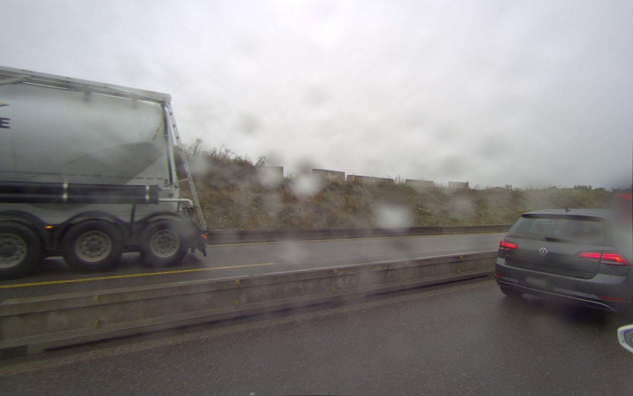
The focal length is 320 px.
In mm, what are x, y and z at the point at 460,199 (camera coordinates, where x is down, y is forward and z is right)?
(-61, 29362, 12812)

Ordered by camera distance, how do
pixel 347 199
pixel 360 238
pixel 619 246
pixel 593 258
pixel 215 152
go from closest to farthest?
pixel 619 246 < pixel 593 258 < pixel 215 152 < pixel 360 238 < pixel 347 199

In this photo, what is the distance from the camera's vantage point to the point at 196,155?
25.8ft

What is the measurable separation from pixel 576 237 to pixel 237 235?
674 cm

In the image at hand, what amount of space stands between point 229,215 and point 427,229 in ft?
38.6

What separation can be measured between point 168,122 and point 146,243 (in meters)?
2.63

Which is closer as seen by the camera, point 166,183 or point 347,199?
point 166,183

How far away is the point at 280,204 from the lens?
19.1 meters

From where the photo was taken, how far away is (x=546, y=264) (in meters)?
3.95

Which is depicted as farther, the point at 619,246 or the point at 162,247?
the point at 162,247

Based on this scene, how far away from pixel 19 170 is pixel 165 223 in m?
2.66

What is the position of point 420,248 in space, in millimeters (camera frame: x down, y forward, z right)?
(1496, 10532, 3305)

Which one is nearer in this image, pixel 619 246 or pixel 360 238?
pixel 619 246

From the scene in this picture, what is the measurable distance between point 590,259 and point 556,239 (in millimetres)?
392

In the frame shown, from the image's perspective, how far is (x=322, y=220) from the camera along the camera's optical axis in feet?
62.5

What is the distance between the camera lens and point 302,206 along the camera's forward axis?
20.0 metres

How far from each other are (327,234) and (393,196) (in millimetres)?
13062

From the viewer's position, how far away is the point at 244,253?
27.4 feet

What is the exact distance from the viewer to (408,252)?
9.56 m

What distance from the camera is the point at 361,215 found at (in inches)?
843

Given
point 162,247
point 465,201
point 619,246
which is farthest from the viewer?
point 465,201

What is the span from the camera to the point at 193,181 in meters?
7.95

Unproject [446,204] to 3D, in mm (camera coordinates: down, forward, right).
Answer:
(344, 27431, 10779)
